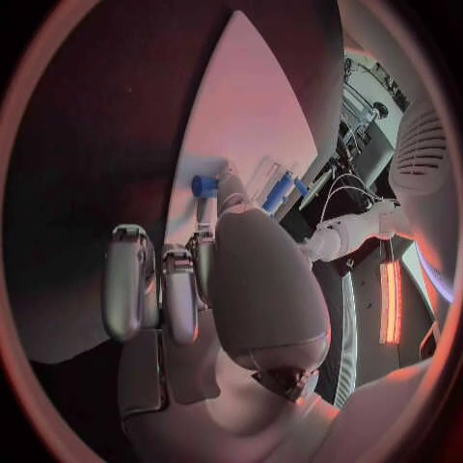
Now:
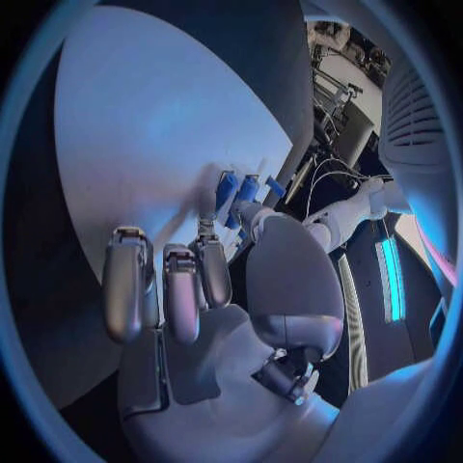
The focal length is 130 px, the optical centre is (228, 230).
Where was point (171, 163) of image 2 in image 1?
[246, 145]
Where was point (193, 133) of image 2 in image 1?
[263, 129]
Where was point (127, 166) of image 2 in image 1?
[225, 136]
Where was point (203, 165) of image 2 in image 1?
[261, 153]
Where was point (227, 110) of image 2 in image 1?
[284, 119]
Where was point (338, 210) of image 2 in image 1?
[350, 222]
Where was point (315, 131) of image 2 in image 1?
[338, 144]
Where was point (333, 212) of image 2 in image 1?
[345, 223]
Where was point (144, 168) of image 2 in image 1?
[232, 141]
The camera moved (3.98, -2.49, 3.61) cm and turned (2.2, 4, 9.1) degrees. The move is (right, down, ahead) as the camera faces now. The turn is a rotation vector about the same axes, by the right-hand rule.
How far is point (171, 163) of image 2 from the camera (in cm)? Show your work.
Match in image 1: (246, 145)
Lens distortion: too large to triangulate
Depth by eye ≈ 8.2 cm
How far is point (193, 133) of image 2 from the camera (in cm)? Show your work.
Match in image 1: (263, 129)
Lens distortion: too large to triangulate
Depth by eye ≈ 8.1 cm
